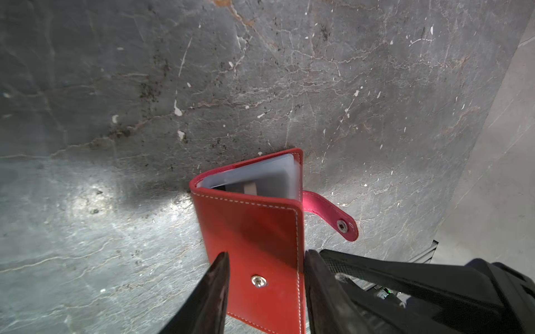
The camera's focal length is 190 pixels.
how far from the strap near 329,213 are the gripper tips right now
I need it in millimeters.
81 mm.
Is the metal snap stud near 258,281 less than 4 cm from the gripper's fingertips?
Yes.
